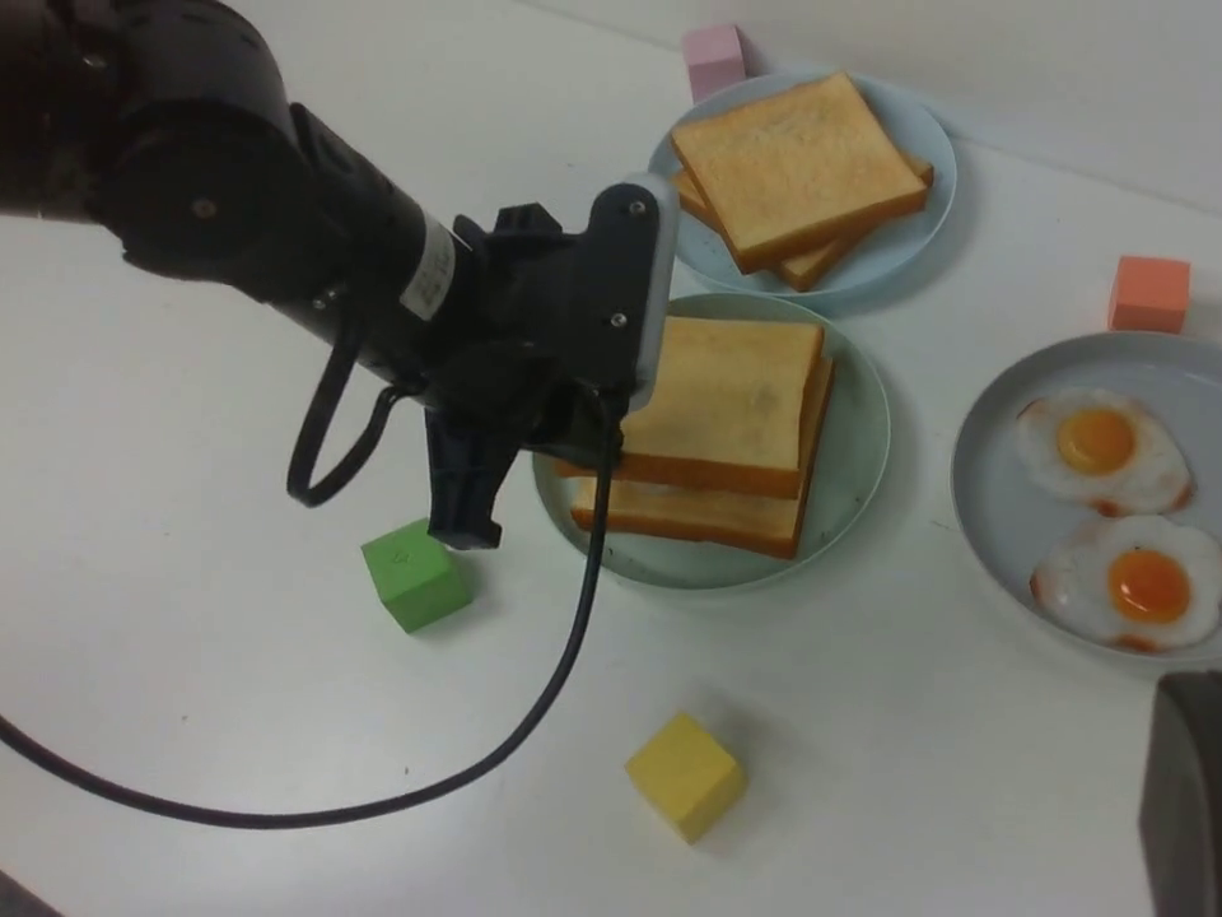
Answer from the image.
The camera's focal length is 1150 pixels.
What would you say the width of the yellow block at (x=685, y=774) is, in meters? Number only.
0.044
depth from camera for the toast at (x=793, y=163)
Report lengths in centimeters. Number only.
67.5
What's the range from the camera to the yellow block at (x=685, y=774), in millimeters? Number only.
484
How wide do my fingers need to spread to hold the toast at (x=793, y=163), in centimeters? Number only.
11.5
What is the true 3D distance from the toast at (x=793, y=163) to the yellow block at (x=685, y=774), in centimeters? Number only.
36.6
